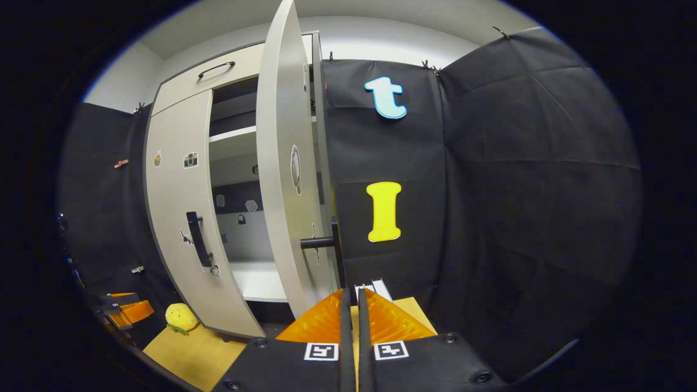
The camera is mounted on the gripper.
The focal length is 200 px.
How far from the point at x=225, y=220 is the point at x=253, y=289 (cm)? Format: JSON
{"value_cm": 35.0}
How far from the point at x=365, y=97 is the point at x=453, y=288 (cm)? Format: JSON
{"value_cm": 118.4}
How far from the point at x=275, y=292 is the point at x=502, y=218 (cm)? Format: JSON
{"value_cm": 87.4}
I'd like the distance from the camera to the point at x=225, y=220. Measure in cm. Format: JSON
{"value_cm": 66.5}
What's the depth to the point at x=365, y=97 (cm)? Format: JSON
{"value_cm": 79.8}
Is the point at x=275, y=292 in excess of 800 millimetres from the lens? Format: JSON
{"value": false}
